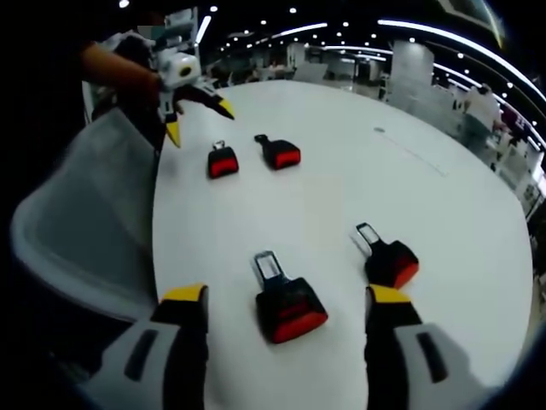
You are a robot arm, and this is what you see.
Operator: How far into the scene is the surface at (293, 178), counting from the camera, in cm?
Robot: 27.8 cm
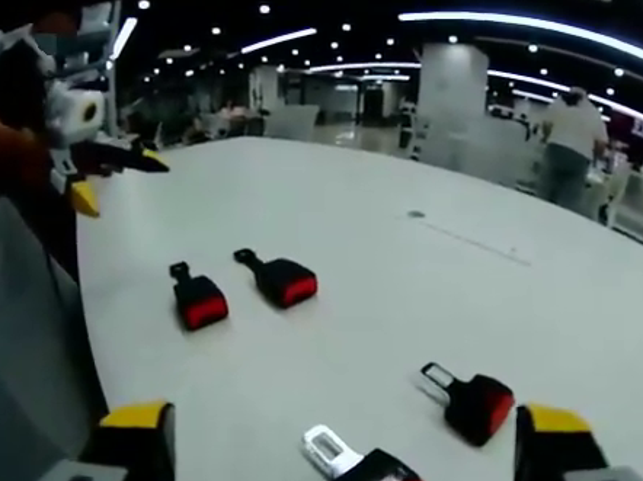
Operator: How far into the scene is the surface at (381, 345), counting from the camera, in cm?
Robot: 28.2 cm
